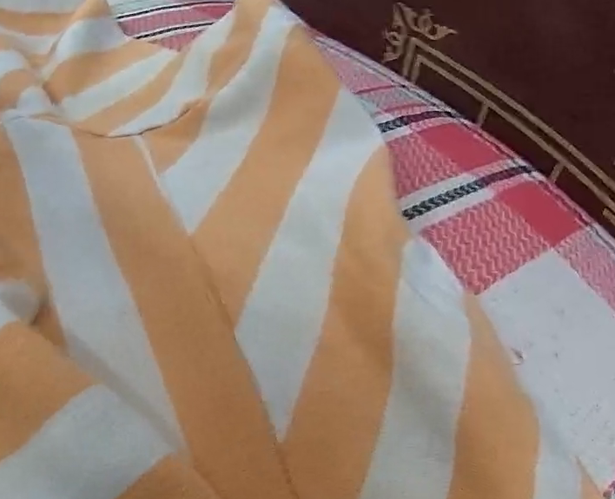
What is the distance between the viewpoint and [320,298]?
15.8 cm

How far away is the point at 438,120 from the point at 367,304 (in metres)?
0.150

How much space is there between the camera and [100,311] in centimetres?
14.2

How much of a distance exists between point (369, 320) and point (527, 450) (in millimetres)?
58

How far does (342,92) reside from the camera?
208 mm

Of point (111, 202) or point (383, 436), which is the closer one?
point (383, 436)

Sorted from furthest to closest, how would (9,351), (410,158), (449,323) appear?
1. (410,158)
2. (449,323)
3. (9,351)

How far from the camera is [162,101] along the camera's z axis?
0.222 meters

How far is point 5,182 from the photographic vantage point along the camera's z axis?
0.181 meters

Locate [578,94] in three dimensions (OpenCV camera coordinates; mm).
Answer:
(136, -85, 235)

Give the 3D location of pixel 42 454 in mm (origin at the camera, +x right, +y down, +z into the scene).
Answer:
(-61, 46, 106)

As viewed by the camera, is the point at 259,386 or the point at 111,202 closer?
the point at 259,386

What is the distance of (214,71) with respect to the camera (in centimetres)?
21.8

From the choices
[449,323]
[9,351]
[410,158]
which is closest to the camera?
[9,351]

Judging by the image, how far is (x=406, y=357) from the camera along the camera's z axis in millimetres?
147

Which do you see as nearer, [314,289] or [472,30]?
[314,289]

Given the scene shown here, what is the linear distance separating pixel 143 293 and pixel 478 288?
0.375 feet

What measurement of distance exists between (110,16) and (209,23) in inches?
2.84

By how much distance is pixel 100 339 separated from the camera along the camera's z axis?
0.135 metres

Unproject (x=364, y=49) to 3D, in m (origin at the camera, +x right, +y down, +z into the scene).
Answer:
(0.043, -0.135, 0.342)

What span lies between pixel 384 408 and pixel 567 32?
210mm

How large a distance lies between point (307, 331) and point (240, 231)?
0.139ft

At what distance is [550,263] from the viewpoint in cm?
20.3
